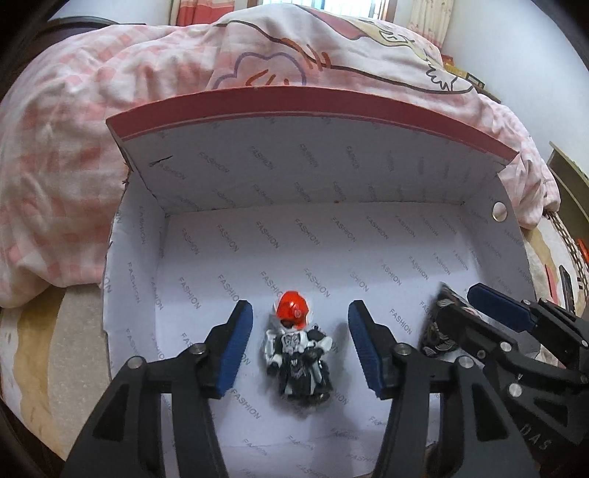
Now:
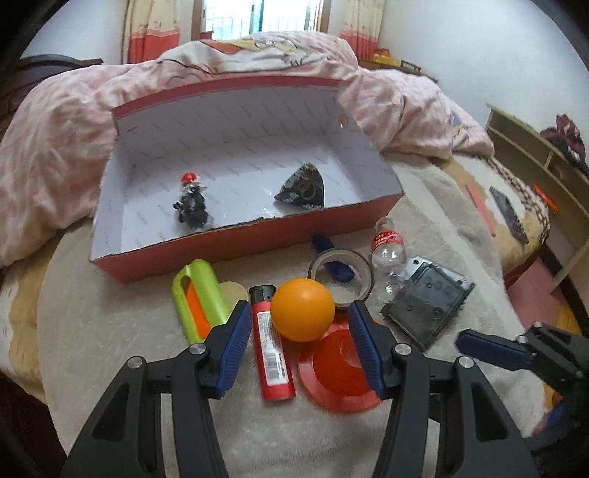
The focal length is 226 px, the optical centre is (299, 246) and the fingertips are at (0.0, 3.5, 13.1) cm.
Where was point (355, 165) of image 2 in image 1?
[495, 278]
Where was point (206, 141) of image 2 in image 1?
[305, 195]
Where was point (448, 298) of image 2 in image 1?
out of view
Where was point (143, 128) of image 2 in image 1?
[184, 161]
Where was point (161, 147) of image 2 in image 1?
[219, 196]
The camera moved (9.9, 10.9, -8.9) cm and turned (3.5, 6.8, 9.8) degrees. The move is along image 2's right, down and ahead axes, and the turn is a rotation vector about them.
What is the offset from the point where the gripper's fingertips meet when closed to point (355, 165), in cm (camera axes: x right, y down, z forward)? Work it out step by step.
Match in image 1: (495, 278)
Lens distortion: too large to triangulate
Estimated depth ≈ 25.6 cm
Right of the camera ≈ 6.9 cm
Down from the camera ≈ -9.8 cm
From the fingertips = (right, down, depth) - fingertips = (6.9, -9.8, 25.6) - (0.0, 3.5, 13.1) = (6.9, -13.3, 12.5) cm
Between the fingers? no
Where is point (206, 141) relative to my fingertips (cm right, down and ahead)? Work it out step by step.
Match in image 1: (305, 195)
Lens distortion: too large to triangulate
Estimated depth ≈ 24.8 cm
Right of the camera ≈ -11.8 cm
Down from the camera ≈ -13.4 cm
From the fingertips = (right, down, depth) - fingertips = (-11.8, -13.4, 24.8) - (0.0, 3.5, 13.1) = (-11.8, -16.9, 11.7) cm
Between the fingers? no
